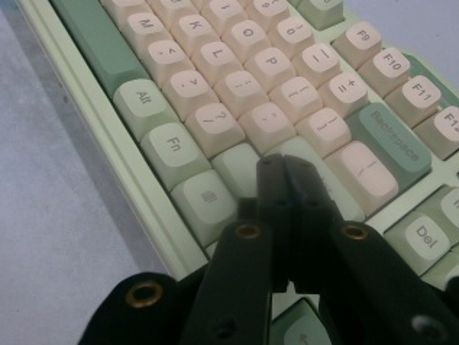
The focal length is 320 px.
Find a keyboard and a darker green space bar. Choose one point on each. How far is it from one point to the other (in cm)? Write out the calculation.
Keyboard: at (213, 83), depth ≈ 13.0 cm
Darker green space bar: at (107, 52), depth ≈ 12.5 cm
Difference across the image ≈ 4.3 cm
Depth difference = 13.0 - 12.5 = 0.5 cm
Distance = sqrt(difference across the image^2 + depth difference^2) = sqrt(4.3^2 + 0.5^2) = 4.3 cm
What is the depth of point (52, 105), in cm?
14.0
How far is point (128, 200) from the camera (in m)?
0.115
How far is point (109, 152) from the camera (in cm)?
11.5
